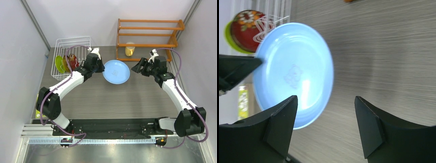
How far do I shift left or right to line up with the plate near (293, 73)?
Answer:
0.066 meters left
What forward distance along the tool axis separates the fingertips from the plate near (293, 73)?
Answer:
0.101 meters
